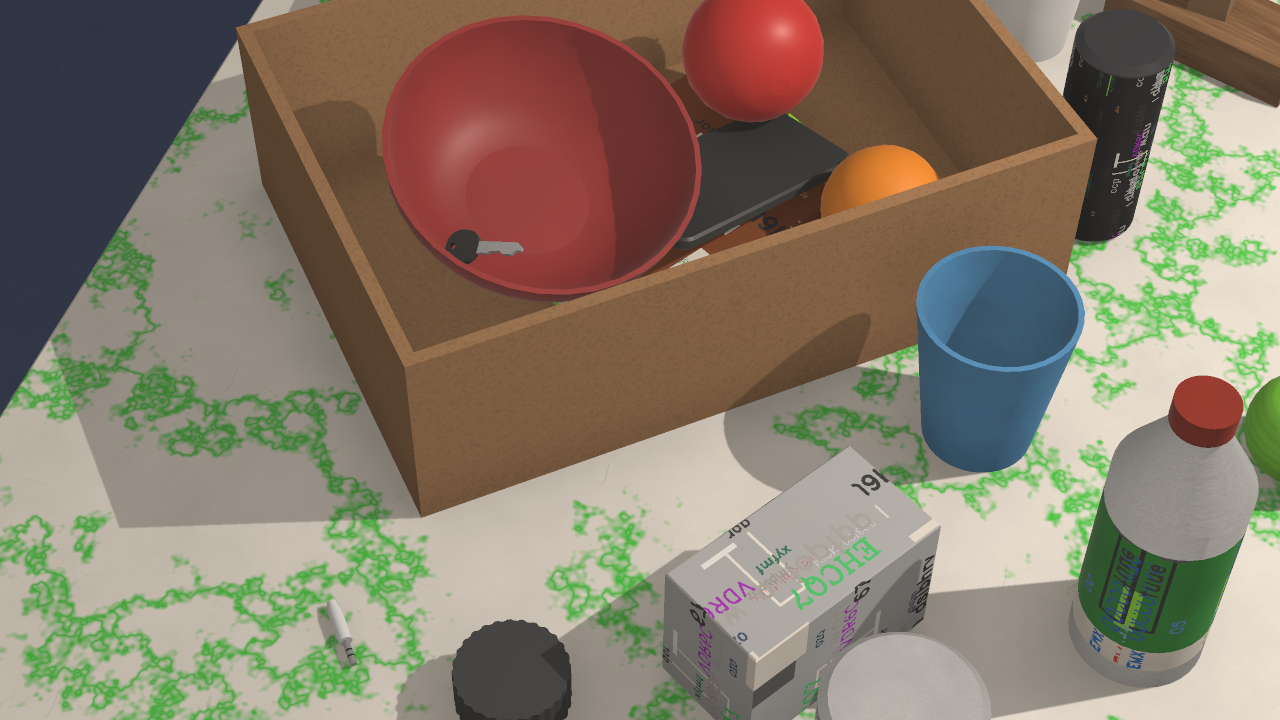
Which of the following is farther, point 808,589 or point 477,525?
point 477,525

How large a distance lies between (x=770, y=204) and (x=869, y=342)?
9.6 cm

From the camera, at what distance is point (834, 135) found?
1333mm

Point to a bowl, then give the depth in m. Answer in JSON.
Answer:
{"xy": [541, 156], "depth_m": 1.231}

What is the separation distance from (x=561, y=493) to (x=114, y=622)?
0.763 feet

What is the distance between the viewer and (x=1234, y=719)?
1.084 meters

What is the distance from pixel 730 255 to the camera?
1112mm

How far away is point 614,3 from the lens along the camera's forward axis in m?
1.312

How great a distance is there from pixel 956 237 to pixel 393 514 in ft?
1.064

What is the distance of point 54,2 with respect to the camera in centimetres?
275.4

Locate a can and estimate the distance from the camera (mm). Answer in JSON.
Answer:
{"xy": [1117, 110], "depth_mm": 1201}

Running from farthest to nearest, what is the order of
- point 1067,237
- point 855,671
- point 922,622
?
point 1067,237 → point 922,622 → point 855,671

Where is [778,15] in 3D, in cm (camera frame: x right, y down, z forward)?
(7.6, -19.0, 124.9)

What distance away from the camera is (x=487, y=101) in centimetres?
122.7

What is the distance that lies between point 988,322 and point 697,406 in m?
0.158

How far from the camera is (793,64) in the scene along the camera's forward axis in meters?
1.254

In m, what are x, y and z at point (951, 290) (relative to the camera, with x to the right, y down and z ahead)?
(0.159, -0.036, 1.157)

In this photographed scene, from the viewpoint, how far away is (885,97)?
1354 millimetres

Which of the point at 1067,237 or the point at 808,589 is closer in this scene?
the point at 808,589
